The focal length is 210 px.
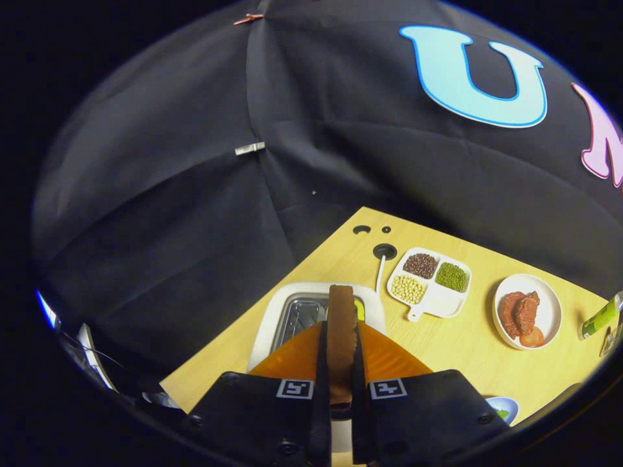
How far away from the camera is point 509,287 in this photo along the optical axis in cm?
26.7

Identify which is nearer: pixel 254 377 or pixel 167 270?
pixel 254 377

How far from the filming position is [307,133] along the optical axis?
54.8 centimetres

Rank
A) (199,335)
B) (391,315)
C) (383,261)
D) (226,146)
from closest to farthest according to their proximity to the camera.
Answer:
(391,315)
(383,261)
(226,146)
(199,335)

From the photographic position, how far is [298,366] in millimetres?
84

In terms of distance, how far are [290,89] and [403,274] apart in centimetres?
60.4

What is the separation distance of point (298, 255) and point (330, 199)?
28.0 centimetres

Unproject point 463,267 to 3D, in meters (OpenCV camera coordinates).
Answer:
(0.299, 0.076, 0.341)

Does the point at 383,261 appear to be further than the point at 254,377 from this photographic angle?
Yes

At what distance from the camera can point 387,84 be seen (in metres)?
0.326

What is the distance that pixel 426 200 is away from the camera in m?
0.473

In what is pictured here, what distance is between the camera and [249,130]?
1.813 feet

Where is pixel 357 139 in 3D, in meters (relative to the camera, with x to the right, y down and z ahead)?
(0.107, -0.275, 0.484)

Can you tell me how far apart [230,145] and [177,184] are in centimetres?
19.4

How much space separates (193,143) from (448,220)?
2.299ft

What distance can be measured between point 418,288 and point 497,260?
0.235 metres

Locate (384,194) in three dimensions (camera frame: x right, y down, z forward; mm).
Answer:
(198, -124, 553)

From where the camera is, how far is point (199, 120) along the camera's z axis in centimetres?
42.7

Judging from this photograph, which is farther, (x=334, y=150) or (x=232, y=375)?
(x=334, y=150)

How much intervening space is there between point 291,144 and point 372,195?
0.972 feet

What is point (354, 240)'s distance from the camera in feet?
1.548

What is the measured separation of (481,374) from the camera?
0.173m

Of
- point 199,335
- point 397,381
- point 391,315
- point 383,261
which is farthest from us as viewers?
point 199,335
